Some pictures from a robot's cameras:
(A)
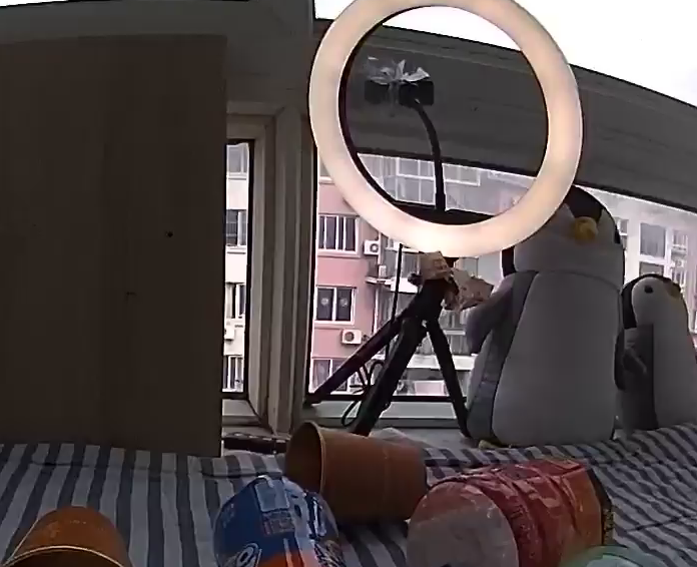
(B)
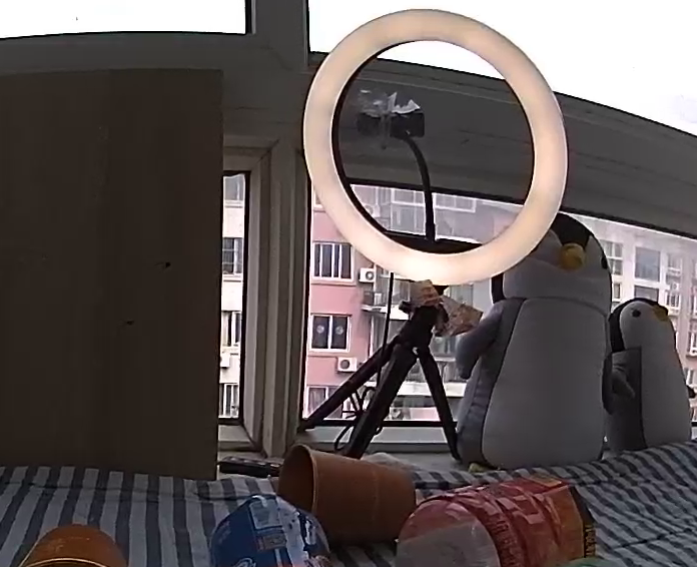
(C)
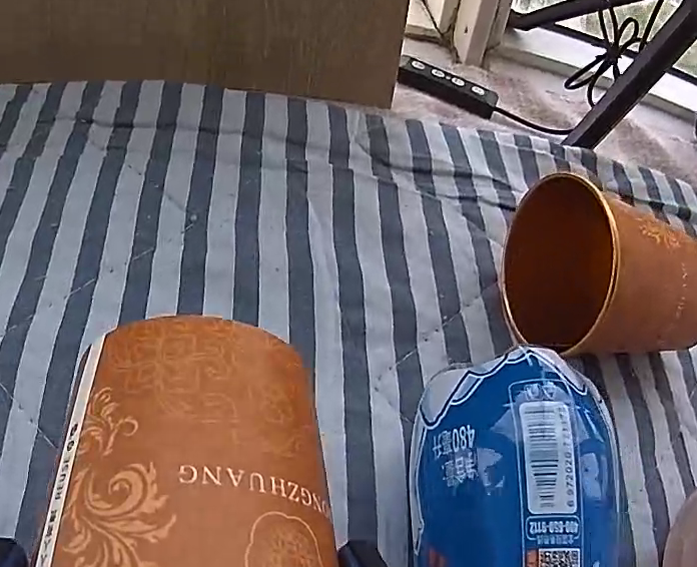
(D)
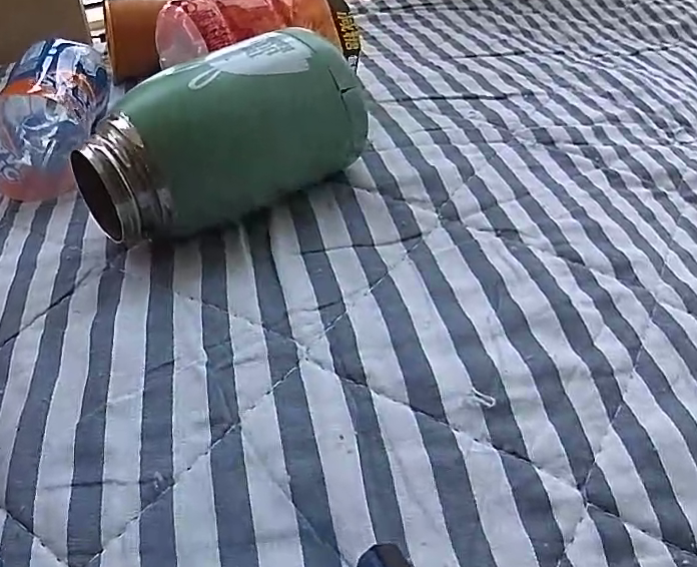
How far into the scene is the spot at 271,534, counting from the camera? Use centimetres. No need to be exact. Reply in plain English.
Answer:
That's 15 cm.
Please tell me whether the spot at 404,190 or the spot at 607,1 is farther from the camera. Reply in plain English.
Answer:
That would be the spot at 607,1.
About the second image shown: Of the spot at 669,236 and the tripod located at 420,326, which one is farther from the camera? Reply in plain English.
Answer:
The farther one is the spot at 669,236.
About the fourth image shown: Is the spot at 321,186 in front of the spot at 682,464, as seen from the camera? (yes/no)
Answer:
no
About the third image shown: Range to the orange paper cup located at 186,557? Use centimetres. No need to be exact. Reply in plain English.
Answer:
8 cm or so.
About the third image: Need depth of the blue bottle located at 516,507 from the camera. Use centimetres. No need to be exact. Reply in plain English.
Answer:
Roughly 14 cm.
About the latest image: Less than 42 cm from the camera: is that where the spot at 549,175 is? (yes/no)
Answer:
yes
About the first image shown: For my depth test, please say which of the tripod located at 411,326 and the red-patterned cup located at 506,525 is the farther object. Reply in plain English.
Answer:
The tripod is farther.
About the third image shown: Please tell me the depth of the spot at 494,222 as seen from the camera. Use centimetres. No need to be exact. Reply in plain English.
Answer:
About 29 cm.
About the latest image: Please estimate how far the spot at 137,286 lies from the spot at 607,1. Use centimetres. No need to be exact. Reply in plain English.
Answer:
Straight line: 58 cm.
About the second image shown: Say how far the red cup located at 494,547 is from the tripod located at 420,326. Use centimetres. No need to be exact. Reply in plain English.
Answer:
Somewhere around 34 cm.
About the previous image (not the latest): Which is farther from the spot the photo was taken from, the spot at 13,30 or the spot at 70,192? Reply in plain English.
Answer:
I think the spot at 13,30.
